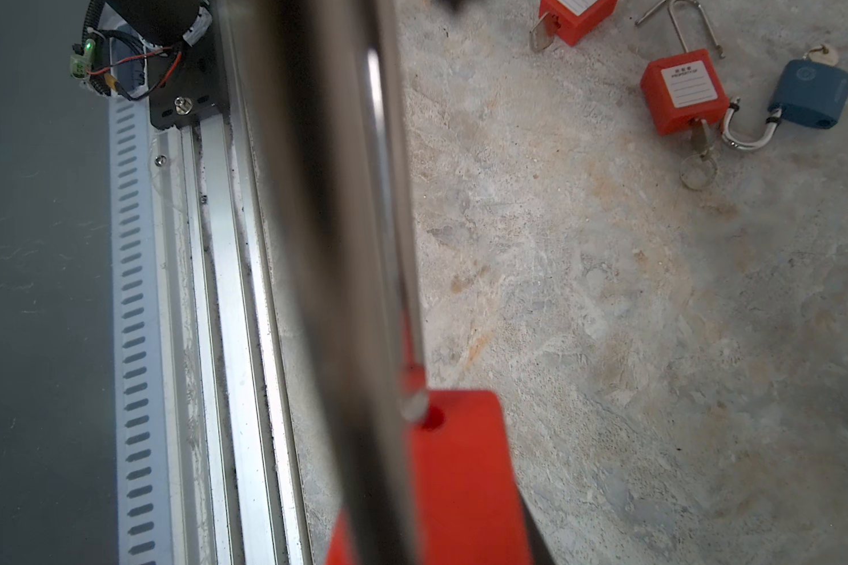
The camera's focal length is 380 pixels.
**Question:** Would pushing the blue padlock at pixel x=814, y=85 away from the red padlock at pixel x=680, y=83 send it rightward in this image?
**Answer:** yes

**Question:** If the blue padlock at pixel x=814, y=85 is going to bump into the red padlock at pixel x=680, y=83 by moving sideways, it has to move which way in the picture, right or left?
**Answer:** left

